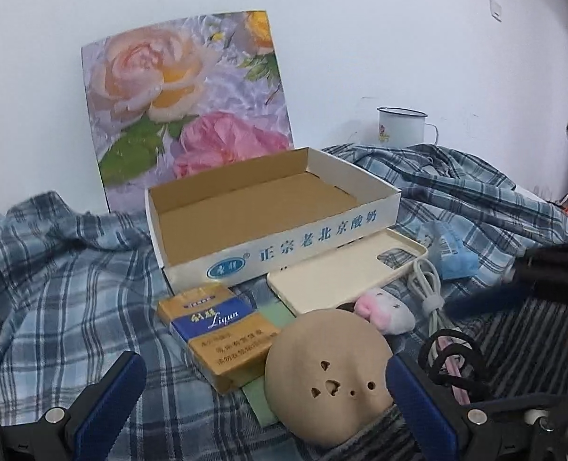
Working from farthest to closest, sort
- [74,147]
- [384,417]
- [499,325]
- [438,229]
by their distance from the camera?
[74,147], [438,229], [499,325], [384,417]

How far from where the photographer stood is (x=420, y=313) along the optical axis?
20.6 centimetres

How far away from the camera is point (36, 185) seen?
14.42 inches

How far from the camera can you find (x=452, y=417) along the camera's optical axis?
5.9 cm

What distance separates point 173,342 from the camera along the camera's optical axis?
0.179 m

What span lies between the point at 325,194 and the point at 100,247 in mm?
284

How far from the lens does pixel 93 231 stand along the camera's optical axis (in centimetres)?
28.8

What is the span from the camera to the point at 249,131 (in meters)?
0.418

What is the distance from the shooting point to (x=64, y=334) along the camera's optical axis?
19.1 cm

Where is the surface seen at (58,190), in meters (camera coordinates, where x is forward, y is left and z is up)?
(0.394, 0.392, 0.086)

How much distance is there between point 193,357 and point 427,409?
0.130 metres

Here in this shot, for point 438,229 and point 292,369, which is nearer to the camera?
point 292,369

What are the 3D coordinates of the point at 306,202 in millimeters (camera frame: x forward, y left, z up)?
(354, -28, 34)

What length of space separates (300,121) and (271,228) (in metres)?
0.335

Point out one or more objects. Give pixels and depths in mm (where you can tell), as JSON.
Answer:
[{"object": "cream phone case", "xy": [346, 268], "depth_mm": 256}, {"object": "white cable", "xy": [426, 286]}, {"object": "small pink-and-white plush", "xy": [384, 312], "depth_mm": 179}, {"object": "blue-and-gold carton", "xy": [216, 329], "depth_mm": 168}, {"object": "mug", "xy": [400, 124], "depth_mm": 503}, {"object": "blue pack", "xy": [450, 250], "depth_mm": 225}]

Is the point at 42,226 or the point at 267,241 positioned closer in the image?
the point at 267,241

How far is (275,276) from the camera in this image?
0.250 m

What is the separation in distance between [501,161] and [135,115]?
4.106 ft
